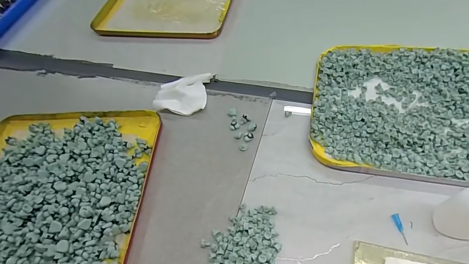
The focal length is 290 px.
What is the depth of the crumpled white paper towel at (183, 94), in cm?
41.8
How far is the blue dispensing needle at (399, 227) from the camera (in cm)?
28.9
